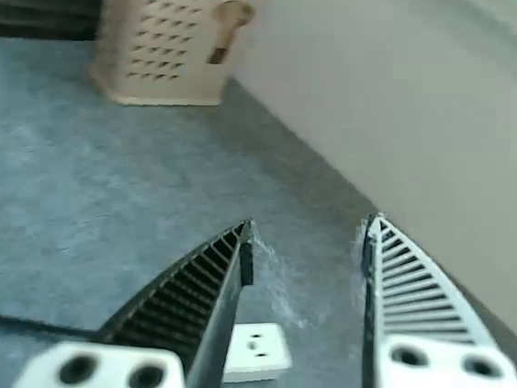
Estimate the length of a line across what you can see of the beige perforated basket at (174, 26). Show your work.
Real span ≈ 14.7 cm
Edge pixels: (100, 26), (245, 26)
Span in pixels = 245 - 100 = 145 px
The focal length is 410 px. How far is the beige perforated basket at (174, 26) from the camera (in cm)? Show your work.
Depth = focal length * real span / span in pixels = 410 * 14.7 / 145 = 41.6 cm
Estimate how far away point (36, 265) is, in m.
0.258
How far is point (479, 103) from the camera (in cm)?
41.5
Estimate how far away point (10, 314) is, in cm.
22.9
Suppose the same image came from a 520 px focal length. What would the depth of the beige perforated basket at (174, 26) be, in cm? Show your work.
Depth = focal length * real span / span in pixels = 520 * 14.7 / 145 = 52.7 cm
